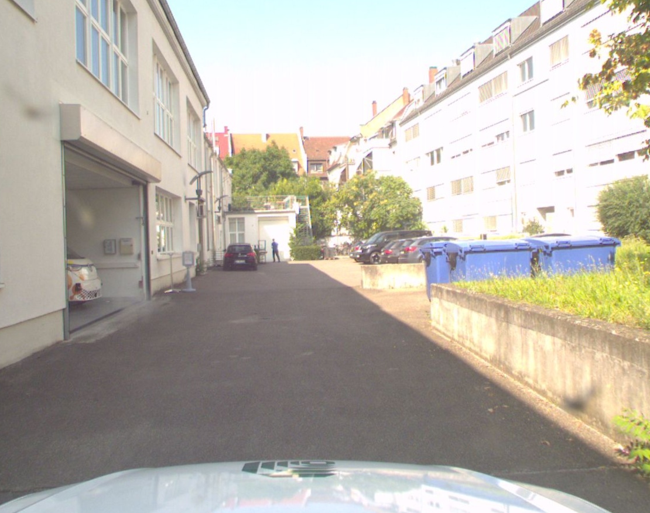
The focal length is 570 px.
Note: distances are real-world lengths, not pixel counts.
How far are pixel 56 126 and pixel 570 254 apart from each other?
27.5 feet

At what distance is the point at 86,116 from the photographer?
898cm

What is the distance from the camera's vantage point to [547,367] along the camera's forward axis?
17.7ft

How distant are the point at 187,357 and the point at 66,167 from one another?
186 inches

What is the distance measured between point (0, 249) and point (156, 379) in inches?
100

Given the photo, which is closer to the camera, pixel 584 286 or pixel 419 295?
pixel 584 286

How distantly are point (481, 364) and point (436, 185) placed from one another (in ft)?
145

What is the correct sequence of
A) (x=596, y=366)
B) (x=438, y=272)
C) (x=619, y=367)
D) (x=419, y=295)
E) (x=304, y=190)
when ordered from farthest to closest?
(x=304, y=190) > (x=419, y=295) > (x=438, y=272) > (x=596, y=366) > (x=619, y=367)

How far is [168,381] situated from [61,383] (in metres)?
1.26

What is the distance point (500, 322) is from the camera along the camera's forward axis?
6.45 m

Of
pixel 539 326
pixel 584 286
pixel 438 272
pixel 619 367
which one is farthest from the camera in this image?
pixel 438 272

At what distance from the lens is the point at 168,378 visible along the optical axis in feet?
21.4

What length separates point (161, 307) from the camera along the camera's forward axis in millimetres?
14279

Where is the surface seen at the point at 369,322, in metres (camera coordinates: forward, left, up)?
(10.30, -0.74, -1.15)

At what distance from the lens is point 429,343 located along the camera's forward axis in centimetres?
807

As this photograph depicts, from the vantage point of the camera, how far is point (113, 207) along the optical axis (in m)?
15.0

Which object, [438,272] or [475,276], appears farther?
[438,272]

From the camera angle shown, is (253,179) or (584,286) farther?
(253,179)

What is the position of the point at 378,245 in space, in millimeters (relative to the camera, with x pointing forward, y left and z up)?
(33284, -2895, 646)

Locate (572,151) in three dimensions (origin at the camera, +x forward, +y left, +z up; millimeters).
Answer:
(31456, -13008, 5577)

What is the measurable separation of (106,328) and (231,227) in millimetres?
34749

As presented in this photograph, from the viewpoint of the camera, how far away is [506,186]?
3843 centimetres

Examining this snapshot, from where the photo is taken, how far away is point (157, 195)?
16.1m
